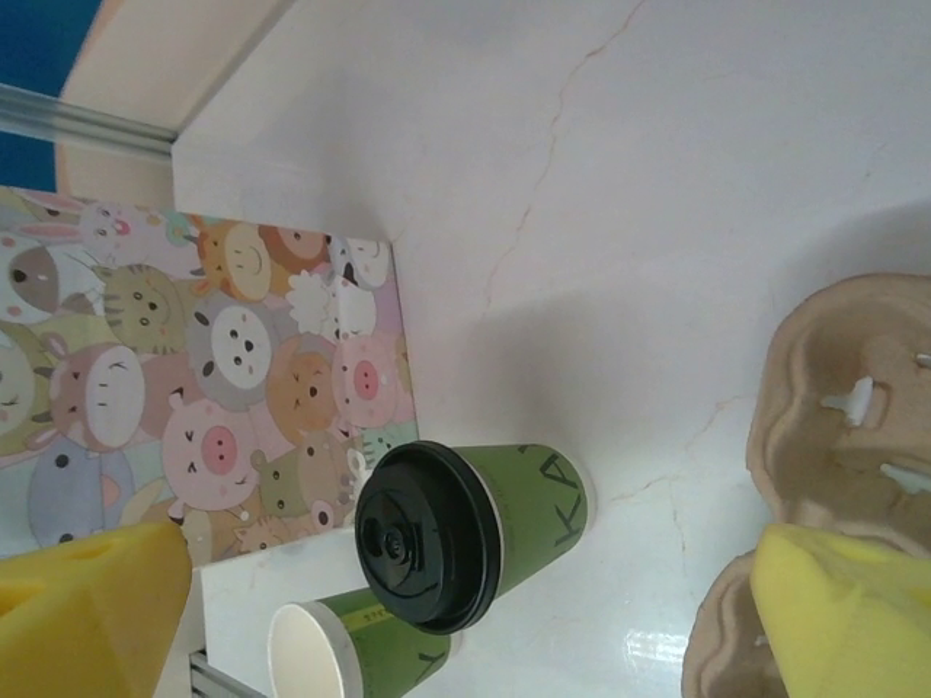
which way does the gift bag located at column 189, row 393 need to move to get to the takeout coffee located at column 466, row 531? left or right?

right

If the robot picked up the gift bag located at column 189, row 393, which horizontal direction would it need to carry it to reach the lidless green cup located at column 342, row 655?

right

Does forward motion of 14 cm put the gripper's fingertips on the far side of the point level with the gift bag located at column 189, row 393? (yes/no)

no

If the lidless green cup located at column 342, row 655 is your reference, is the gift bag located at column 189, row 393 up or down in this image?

up

